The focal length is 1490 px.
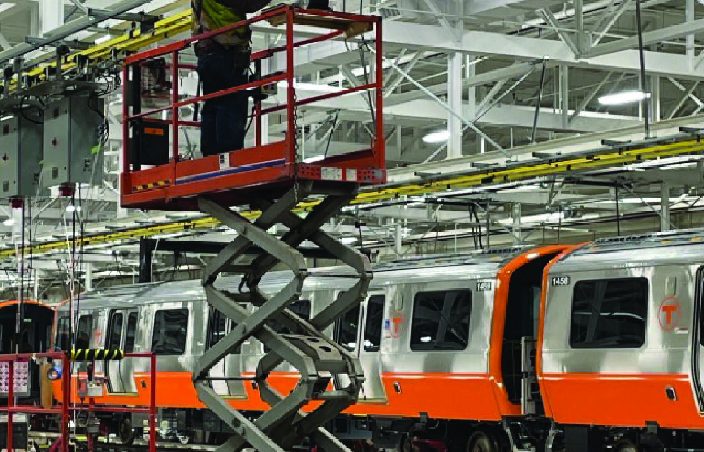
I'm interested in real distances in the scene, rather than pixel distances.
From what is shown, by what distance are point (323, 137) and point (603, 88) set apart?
24.3ft

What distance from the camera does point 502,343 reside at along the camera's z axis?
18.6 metres

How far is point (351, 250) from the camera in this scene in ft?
30.8

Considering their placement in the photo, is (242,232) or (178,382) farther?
(178,382)

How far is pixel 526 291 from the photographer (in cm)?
1891

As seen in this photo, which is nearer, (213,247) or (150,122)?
(150,122)

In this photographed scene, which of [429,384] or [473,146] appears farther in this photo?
[473,146]

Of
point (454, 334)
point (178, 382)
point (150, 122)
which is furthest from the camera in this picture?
point (178, 382)

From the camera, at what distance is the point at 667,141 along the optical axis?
16.9m

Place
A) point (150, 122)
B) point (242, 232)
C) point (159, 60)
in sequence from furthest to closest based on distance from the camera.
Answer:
1. point (159, 60)
2. point (150, 122)
3. point (242, 232)

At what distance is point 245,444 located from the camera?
961 cm

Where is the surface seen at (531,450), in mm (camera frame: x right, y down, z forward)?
(2272, 2835, 19023)

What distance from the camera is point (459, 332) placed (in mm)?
19103

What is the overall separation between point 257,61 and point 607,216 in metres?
25.9

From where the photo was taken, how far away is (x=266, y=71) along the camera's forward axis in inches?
872

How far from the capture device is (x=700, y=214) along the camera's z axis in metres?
35.0

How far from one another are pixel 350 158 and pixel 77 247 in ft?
59.8

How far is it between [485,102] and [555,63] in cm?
179

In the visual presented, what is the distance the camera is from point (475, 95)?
30365mm

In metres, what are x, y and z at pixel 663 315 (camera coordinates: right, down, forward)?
(3.43, 0.99, 16.60)

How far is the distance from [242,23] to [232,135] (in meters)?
0.79

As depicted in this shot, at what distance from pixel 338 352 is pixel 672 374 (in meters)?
8.03

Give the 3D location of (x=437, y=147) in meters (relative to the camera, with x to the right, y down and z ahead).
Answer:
(1.90, -1.75, 33.02)
